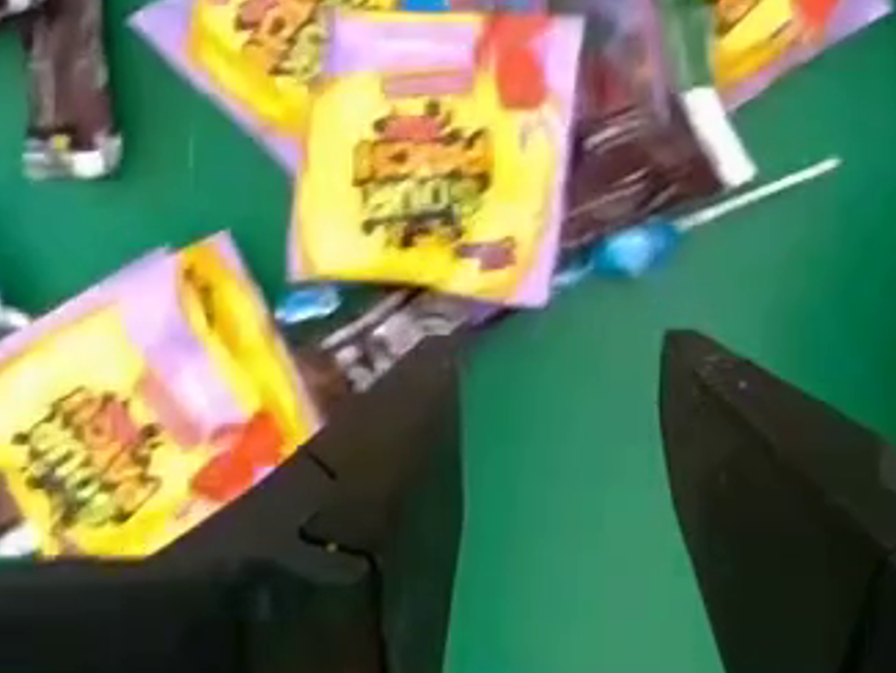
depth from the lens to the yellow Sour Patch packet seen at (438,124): 24.6 centimetres.
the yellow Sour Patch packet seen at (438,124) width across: 7.1 centimetres.
